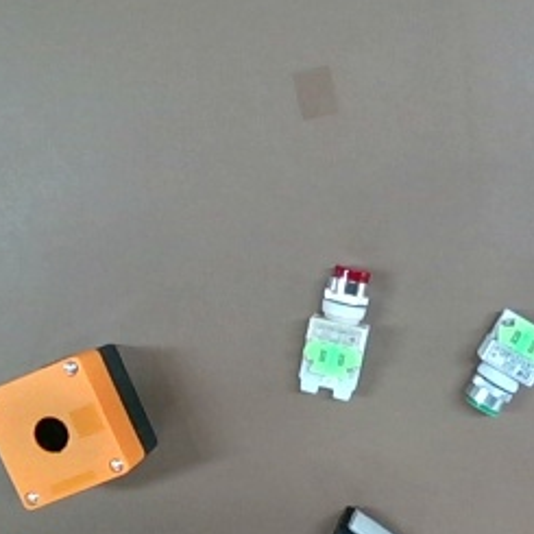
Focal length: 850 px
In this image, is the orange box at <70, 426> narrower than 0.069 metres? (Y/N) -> N
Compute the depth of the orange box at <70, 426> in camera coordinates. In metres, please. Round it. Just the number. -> 0.50
